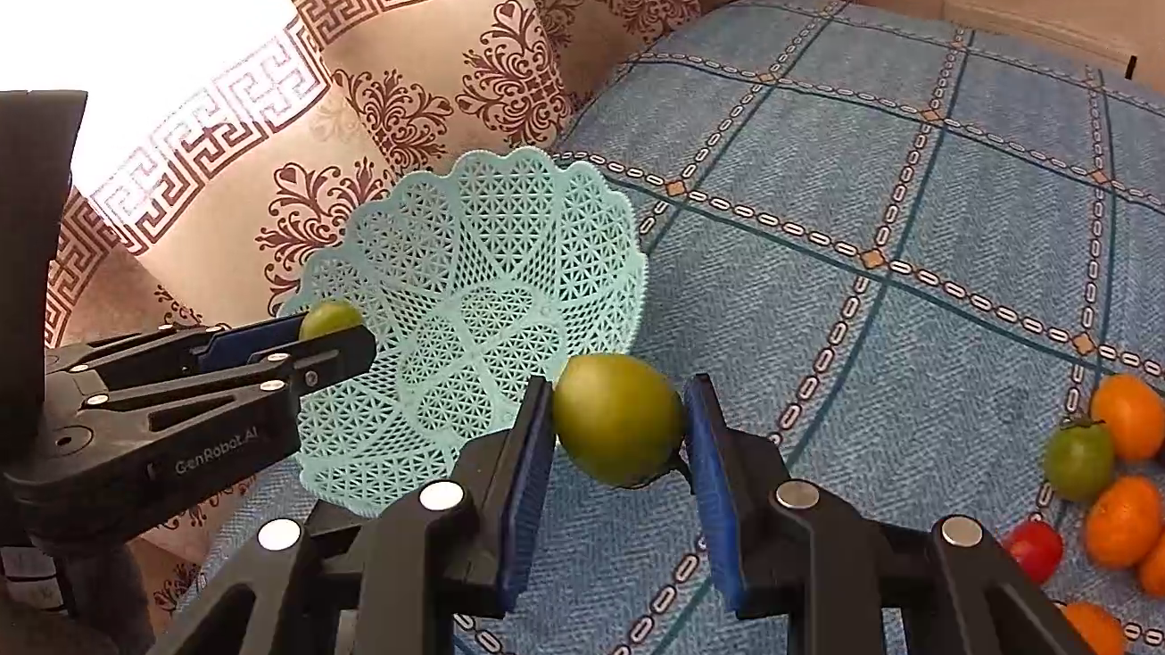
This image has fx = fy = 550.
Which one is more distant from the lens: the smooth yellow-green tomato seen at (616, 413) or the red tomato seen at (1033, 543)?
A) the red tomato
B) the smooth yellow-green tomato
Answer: A
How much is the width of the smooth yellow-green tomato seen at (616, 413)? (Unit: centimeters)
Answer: 2.9 cm
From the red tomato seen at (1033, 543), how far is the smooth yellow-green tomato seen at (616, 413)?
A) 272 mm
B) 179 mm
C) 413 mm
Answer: B
